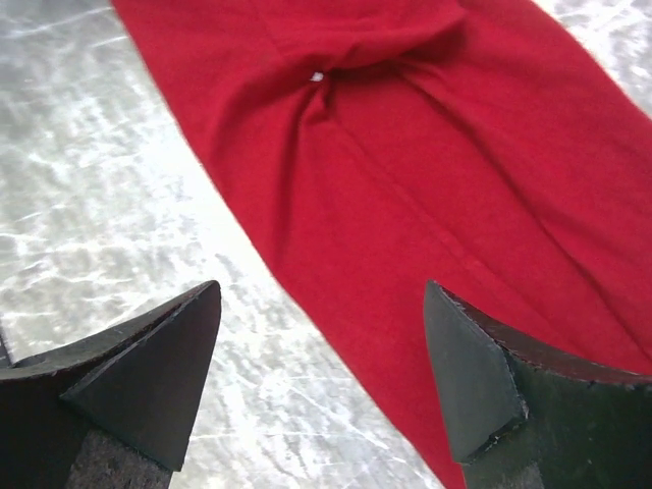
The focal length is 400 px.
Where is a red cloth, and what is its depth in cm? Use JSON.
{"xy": [409, 183], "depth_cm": 28.5}
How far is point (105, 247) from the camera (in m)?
0.331
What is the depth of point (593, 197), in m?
0.258
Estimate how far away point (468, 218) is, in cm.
27.6
